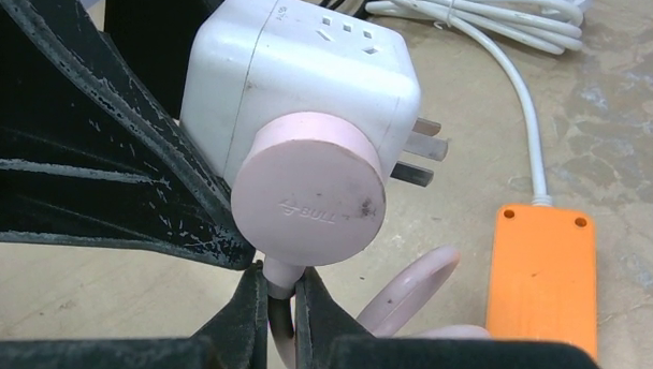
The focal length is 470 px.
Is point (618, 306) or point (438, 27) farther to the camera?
point (438, 27)

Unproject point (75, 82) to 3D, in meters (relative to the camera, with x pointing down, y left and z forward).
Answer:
(-0.021, 0.051, 0.091)

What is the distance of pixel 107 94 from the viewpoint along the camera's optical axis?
0.10m

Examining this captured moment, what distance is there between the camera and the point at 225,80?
10.8cm

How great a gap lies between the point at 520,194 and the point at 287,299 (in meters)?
0.25

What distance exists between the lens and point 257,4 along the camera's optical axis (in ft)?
0.42

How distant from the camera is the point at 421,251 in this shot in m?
0.30

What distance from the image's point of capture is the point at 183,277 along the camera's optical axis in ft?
1.07

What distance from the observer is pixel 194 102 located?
11.2cm

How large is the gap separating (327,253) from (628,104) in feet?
1.02

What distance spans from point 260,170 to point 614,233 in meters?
0.26

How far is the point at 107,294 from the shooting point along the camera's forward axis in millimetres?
331

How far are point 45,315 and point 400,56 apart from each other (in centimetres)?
33.4

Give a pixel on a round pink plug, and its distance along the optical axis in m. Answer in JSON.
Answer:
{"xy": [310, 203], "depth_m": 0.108}

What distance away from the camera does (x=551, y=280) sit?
0.25m

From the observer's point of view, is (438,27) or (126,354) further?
(438,27)

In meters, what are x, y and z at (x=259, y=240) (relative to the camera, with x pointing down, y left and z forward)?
(0.014, 0.017, 0.113)

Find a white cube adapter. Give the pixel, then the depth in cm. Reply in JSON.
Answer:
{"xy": [300, 74], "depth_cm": 10.9}

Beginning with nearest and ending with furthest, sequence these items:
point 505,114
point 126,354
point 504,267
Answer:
1. point 126,354
2. point 504,267
3. point 505,114
